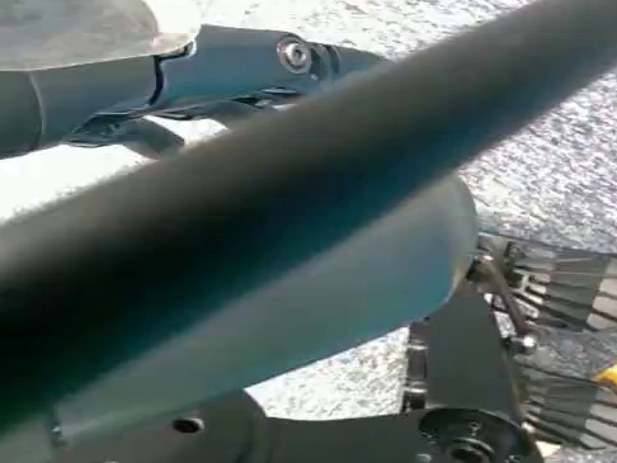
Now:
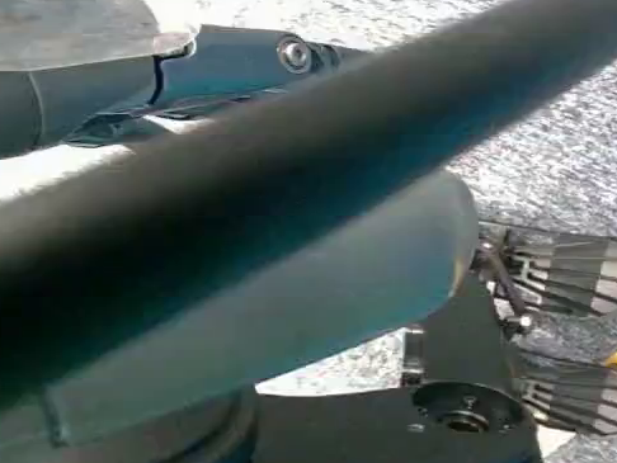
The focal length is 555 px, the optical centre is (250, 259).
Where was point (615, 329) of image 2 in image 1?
[608, 345]
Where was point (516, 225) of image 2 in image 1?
[517, 237]
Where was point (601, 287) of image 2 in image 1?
[598, 303]
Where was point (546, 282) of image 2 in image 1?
[544, 296]
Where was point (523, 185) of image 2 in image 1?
[528, 198]
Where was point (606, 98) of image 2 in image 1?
out of view
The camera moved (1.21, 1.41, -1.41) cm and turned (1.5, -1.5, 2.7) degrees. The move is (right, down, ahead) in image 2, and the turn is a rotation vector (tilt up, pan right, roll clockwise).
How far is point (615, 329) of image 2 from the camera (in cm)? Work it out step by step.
In image 1: (608, 345)
Lens distortion: small
Corrected for the turn = (608, 345) rotated by (-1.5, 1.5, -2.7) degrees = (635, 344)
Disparity in x = 635 - 615 = 20 px
Pixels from centre = 635 - 250 = 385 px
Depth = (focal length * move right - pixels from centre * move ahead) / disparity = (555 * 1.21 - 385 * (-1.41)) / 20 = (671.55 - (-542.85)) / 20 = 1214.4 / 20 = 60.7 cm
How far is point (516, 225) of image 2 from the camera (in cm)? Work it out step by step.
In image 1: (517, 237)
Lens distortion: small
Corrected for the turn = (517, 237) rotated by (-1.5, 1.5, -2.7) degrees = (534, 238)
Disparity in x = 534 - 516 = 18 px
Pixels from centre = 534 - 250 = 284 px
Depth = (focal length * move right - pixels from centre * move ahead) / disparity = (555 * 1.21 - 284 * (-1.41)) / 18 = (671.55 - (-400.44)) / 18 = 1071.99 / 18 = 59.6 cm
